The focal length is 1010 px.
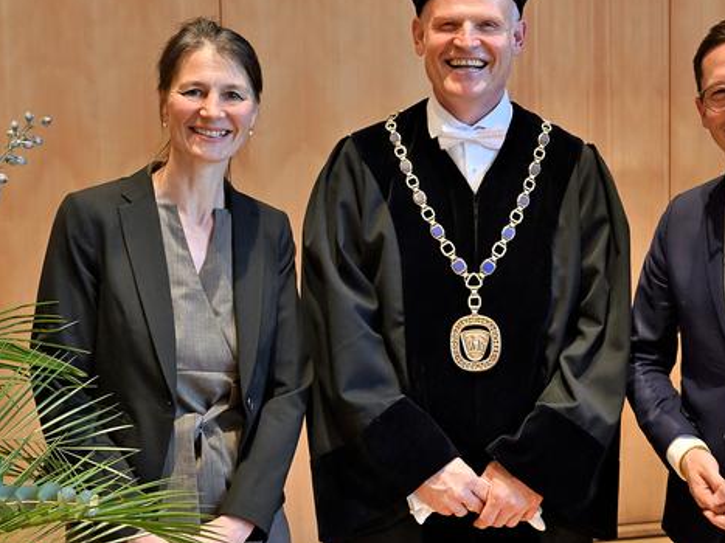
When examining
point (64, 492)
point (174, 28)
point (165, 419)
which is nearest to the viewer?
point (64, 492)

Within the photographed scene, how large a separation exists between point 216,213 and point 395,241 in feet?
1.33

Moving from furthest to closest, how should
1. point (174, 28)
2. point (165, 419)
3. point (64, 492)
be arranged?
point (174, 28)
point (165, 419)
point (64, 492)

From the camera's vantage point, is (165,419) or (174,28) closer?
(165,419)

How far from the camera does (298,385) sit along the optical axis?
230 cm

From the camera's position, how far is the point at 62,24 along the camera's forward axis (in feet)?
13.7

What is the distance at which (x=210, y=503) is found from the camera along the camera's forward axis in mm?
2188

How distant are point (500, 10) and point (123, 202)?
3.06 ft

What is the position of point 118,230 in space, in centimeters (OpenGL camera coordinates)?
(-52, 9, -220)

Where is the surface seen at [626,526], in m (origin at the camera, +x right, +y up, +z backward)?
(1.23, -1.19, -4.65)

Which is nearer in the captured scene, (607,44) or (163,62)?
(163,62)

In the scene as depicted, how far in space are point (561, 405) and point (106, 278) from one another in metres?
1.00

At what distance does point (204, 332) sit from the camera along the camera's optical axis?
7.21ft

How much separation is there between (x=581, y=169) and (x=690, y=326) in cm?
44

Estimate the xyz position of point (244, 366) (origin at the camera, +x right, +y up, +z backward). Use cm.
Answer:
(-25, -20, -219)

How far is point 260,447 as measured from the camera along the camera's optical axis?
2.19 metres

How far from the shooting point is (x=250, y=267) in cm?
225

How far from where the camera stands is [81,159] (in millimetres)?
4229

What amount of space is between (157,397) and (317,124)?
7.85ft

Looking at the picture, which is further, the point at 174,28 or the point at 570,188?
the point at 174,28

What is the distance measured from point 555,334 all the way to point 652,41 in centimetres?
265

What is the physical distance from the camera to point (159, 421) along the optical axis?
2126 mm

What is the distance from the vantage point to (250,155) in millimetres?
4314
